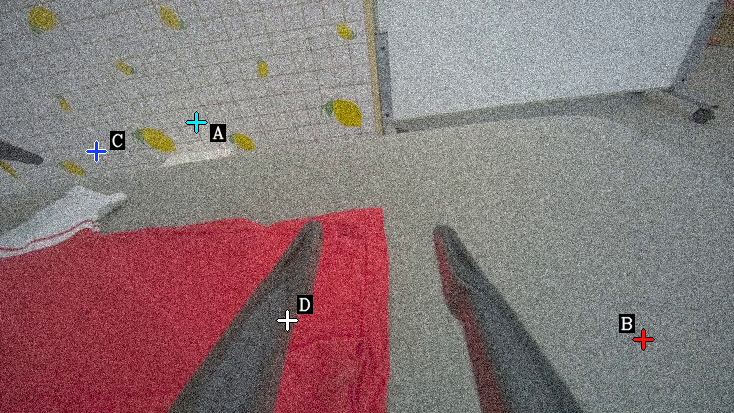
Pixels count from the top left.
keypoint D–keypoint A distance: 0.944 m
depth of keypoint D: 0.075 m
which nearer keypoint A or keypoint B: keypoint B
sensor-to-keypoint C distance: 0.866 m
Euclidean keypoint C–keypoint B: 1.267 m
